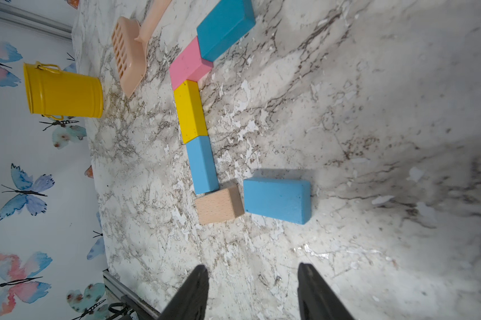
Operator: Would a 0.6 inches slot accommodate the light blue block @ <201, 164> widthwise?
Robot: No.
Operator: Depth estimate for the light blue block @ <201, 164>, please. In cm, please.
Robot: 20.9 centimeters.
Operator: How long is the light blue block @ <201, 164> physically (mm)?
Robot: 58 millimeters.
